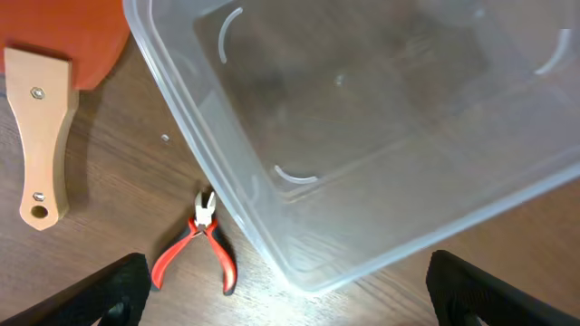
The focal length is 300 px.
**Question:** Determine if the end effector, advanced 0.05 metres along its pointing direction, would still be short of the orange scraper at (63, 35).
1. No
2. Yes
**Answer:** 2. Yes

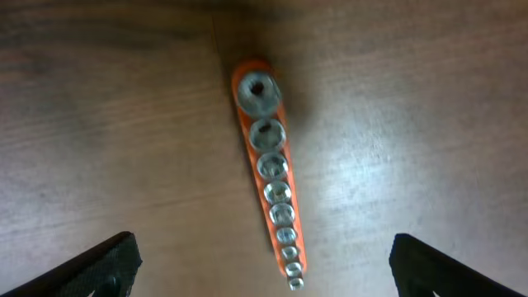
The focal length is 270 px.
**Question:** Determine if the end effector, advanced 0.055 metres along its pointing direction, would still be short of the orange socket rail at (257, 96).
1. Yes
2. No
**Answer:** 2. No

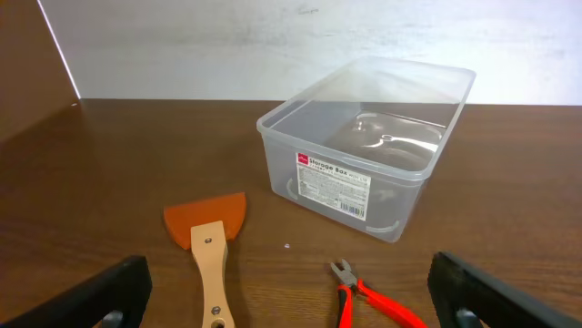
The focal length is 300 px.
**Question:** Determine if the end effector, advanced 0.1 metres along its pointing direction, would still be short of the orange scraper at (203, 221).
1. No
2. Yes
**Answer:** 2. Yes

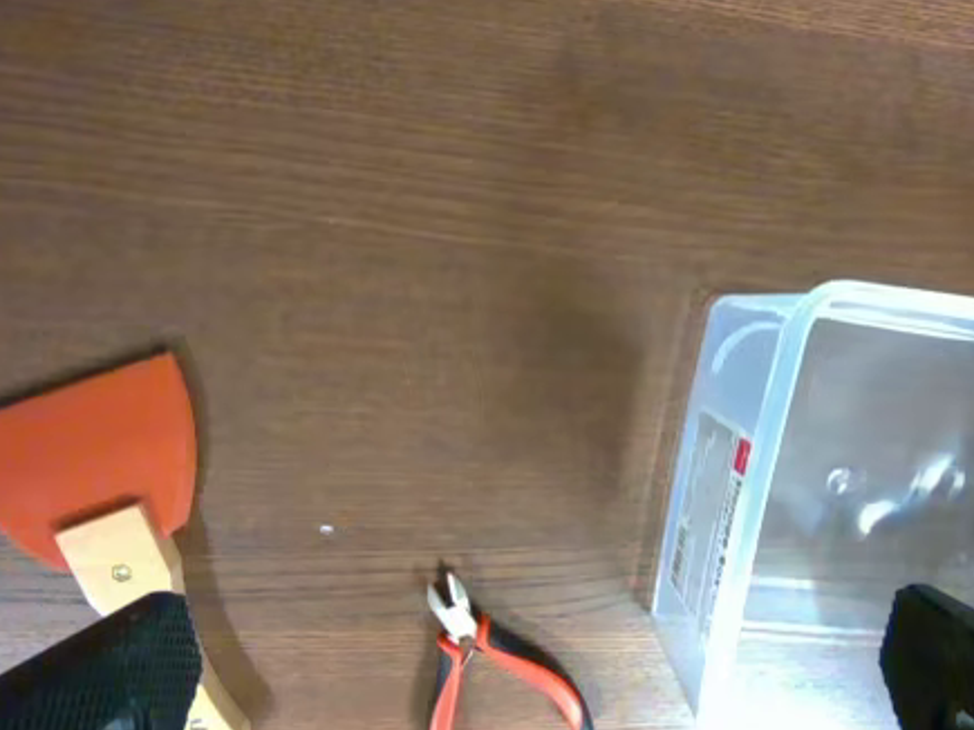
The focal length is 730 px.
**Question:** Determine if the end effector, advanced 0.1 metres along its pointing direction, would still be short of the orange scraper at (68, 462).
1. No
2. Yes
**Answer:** 2. Yes

